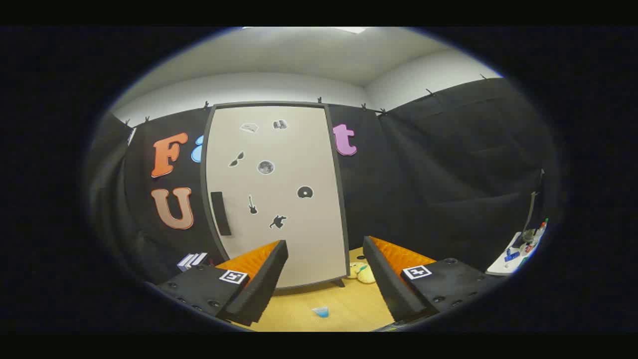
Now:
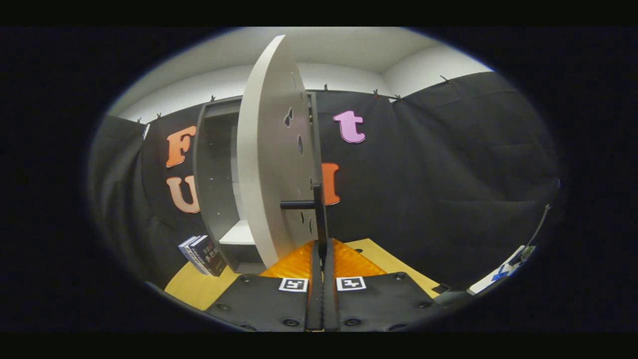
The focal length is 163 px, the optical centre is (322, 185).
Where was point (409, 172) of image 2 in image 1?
[397, 181]
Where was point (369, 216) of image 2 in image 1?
[365, 224]
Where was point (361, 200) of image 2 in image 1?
[357, 209]
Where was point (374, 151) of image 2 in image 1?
[364, 163]
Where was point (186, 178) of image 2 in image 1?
[175, 191]
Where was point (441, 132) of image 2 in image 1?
[426, 142]
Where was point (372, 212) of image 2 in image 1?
[367, 220]
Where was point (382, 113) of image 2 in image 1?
[370, 126]
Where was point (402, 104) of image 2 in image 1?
[387, 118]
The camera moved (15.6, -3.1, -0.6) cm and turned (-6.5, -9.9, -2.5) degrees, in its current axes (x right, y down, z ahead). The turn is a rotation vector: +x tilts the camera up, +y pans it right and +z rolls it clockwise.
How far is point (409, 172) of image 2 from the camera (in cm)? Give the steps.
Match in image 1: (397, 181)
Lens distortion: too large to triangulate
Depth ≈ 108.3 cm
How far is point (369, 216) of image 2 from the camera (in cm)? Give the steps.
Match in image 1: (365, 224)
Lens distortion: too large to triangulate
Depth ≈ 106.1 cm
